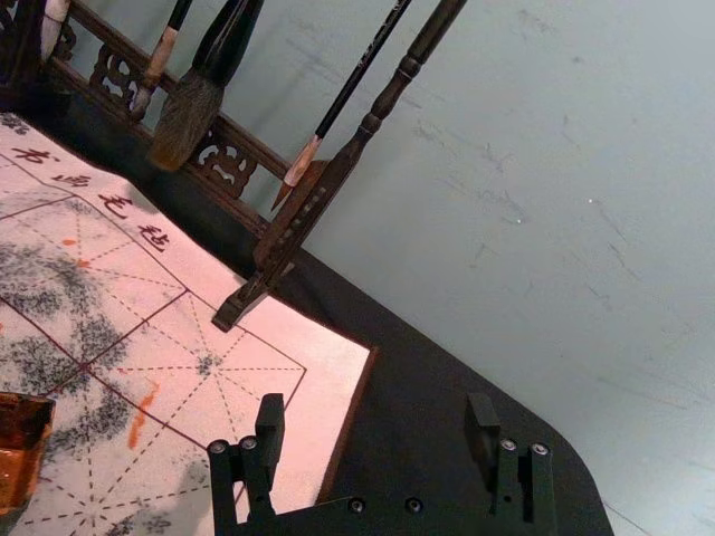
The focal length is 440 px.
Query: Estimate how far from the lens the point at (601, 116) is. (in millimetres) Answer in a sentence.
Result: The point at (601, 116) sits 367 mm from the camera.
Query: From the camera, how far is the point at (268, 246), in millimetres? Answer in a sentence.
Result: By my estimate, the point at (268, 246) is 316 mm from the camera.
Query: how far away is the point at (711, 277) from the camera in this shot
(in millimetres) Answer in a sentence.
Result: The camera is separated from the point at (711, 277) by 399 mm.
